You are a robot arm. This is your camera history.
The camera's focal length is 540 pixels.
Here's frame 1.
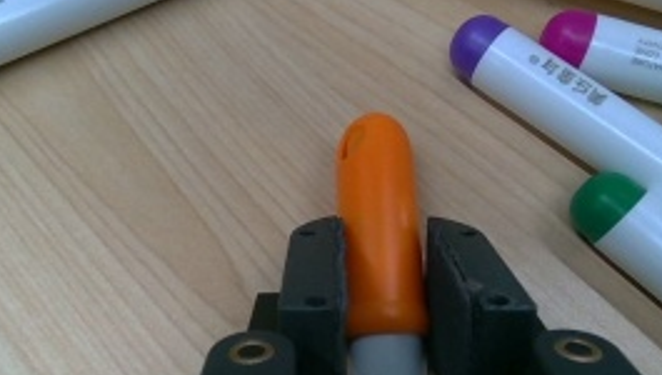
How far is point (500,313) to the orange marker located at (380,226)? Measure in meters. approx. 0.029 metres
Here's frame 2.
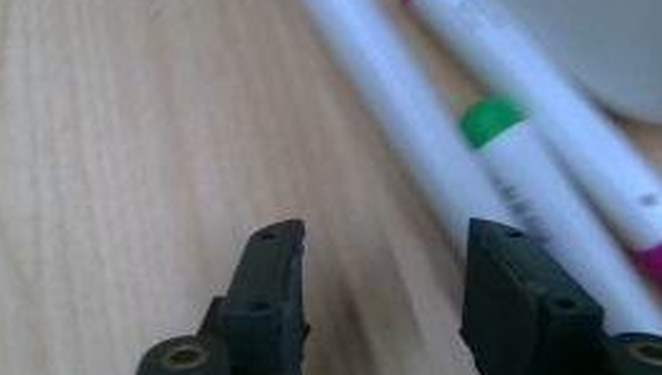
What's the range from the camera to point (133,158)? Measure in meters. approx. 0.124 metres
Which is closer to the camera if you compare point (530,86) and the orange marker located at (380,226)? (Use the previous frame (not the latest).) the orange marker located at (380,226)
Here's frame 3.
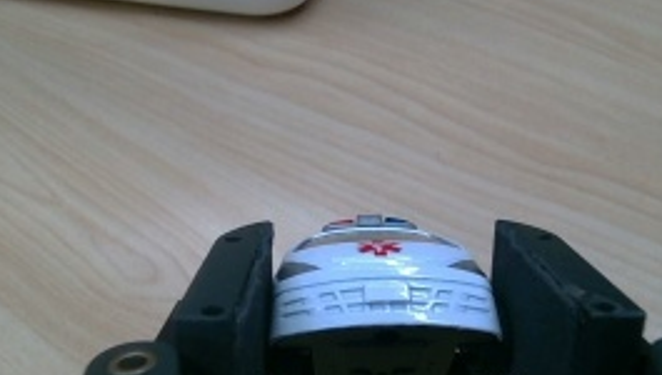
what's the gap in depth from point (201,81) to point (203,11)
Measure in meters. approx. 0.039 metres
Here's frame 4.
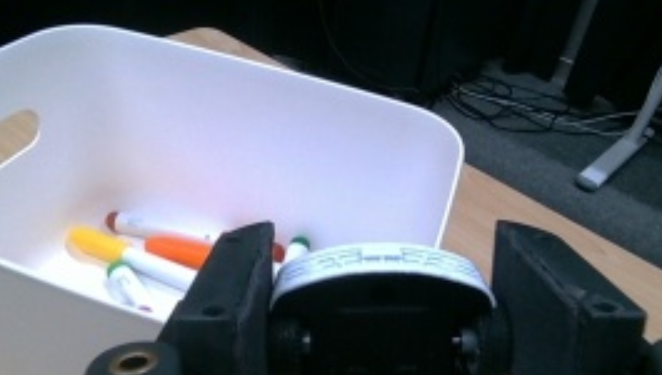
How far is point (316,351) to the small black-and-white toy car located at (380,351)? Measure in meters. approx. 0.011 metres
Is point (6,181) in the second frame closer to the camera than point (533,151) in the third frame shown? yes
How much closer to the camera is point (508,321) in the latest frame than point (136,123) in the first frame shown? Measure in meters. 0.040 metres
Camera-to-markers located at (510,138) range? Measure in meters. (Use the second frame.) approx. 0.121 metres
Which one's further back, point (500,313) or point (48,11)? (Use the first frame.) point (48,11)
